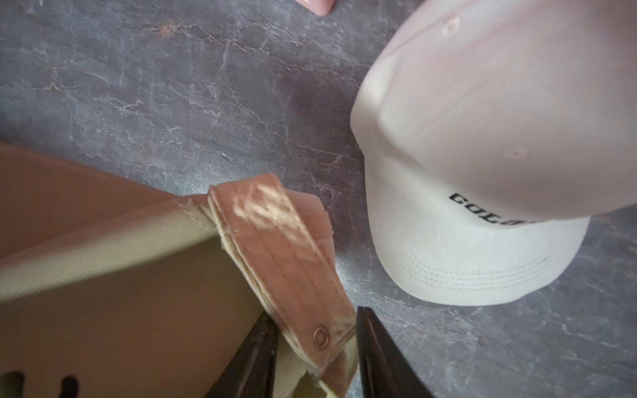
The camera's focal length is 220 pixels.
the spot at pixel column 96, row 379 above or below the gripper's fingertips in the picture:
Below
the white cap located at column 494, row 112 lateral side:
Right
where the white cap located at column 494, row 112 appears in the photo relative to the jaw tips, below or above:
Above
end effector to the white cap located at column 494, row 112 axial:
3.3cm
